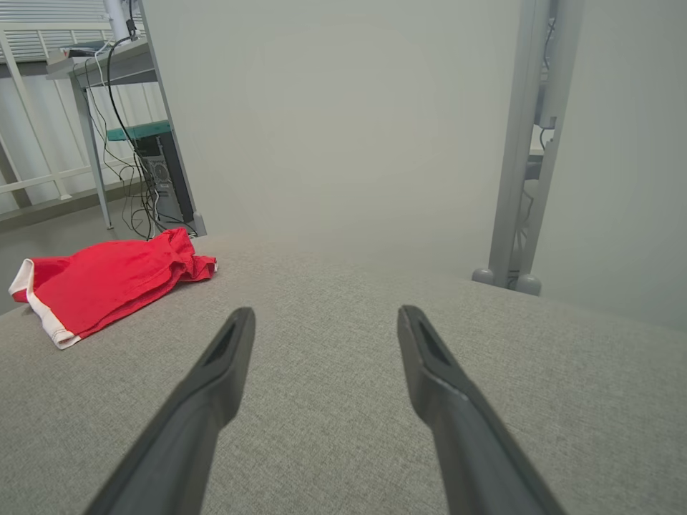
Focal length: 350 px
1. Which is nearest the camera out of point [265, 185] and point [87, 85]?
Point [265, 185]
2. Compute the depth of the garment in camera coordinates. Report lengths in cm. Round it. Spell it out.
Thirty-eight centimetres
